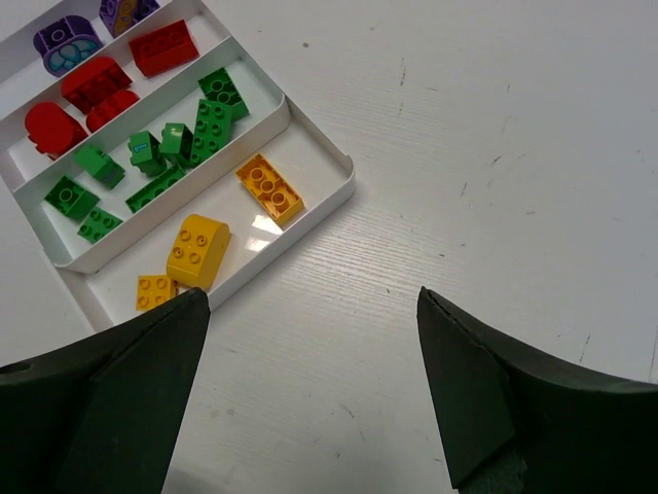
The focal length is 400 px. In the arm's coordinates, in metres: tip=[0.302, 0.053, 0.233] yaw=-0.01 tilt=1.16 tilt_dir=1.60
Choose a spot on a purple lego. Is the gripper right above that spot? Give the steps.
Purple lego: pixel (69, 40)
Where the gripper would land: (342, 336)
Offset right in the image ≈ -0.274 m
Offset up in the image ≈ 0.287 m
Image right, in the arm's axes = (cos(yaw), sin(yaw)) = (cos(-0.01), sin(-0.01)) = (1.000, -0.010)
Image up, in the arm's axes = (-sin(yaw), cos(yaw)) = (0.010, 1.000)
Move = offset right · image right + offset up · image up = -0.274 · (1.000, -0.010) + 0.287 · (0.010, 1.000) = (-0.271, 0.290) m
New position = tip + move = (0.302, 0.053) + (-0.271, 0.290) = (0.031, 0.343) m
Distance to move = √((-0.271)² + 0.290²) = 0.397 m
Lined up (within 0.02 m)? 0.397 ≥ 0.02, so no
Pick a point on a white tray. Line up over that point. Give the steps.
White tray: pixel (99, 273)
Where the gripper would land: (342, 336)
Offset right in the image ≈ -0.238 m
Offset up in the image ≈ 0.059 m
Image right, in the arm's axes = (cos(yaw), sin(yaw)) = (cos(-0.01), sin(-0.01)) = (1.000, -0.010)
Image up, in the arm's axes = (-sin(yaw), cos(yaw)) = (0.010, 1.000)
Move = offset right · image right + offset up · image up = -0.238 · (1.000, -0.010) + 0.059 · (0.010, 1.000) = (-0.237, 0.061) m
New position = tip + move = (0.302, 0.053) + (-0.237, 0.061) = (0.065, 0.114) m
Distance to move = √((-0.237)² + 0.061²) = 0.245 m
Lined up to begin with (within 0.02 m)? 0.245 ≥ 0.02, so no
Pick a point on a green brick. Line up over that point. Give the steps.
Green brick: pixel (69, 198)
Where the gripper would land: (342, 336)
Offset right in the image ≈ -0.261 m
Offset up in the image ≈ 0.126 m
Image right, in the arm's axes = (cos(yaw), sin(yaw)) = (cos(-0.01), sin(-0.01)) = (1.000, -0.010)
Image up, in the arm's axes = (-sin(yaw), cos(yaw)) = (0.010, 1.000)
Move = offset right · image right + offset up · image up = -0.261 · (1.000, -0.010) + 0.126 · (0.010, 1.000) = (-0.260, 0.129) m
New position = tip + move = (0.302, 0.053) + (-0.260, 0.129) = (0.042, 0.182) m
Distance to move = √((-0.260)² + 0.129²) = 0.290 m
Lined up to begin with (within 0.02 m)? 0.290 ≥ 0.02, so no
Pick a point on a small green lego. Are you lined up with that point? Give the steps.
Small green lego: pixel (145, 146)
Where the gripper would land: (342, 336)
Offset right in the image ≈ -0.185 m
Offset up in the image ≈ 0.172 m
Image right, in the arm's axes = (cos(yaw), sin(yaw)) = (cos(-0.01), sin(-0.01)) = (1.000, -0.010)
Image up, in the arm's axes = (-sin(yaw), cos(yaw)) = (0.010, 1.000)
Move = offset right · image right + offset up · image up = -0.185 · (1.000, -0.010) + 0.172 · (0.010, 1.000) = (-0.183, 0.174) m
New position = tip + move = (0.302, 0.053) + (-0.183, 0.174) = (0.119, 0.227) m
Distance to move = √((-0.183)² + 0.174²) = 0.253 m
Lined up (within 0.02 m)? 0.253 ≥ 0.02, so no
